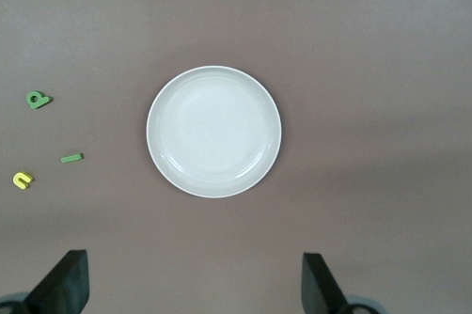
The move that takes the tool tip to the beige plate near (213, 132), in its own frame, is 0.2 centimetres to the right, 0.9 centimetres up and 39.5 centimetres forward.
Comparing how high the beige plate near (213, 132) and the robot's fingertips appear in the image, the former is higher.
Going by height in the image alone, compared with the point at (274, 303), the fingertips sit higher.
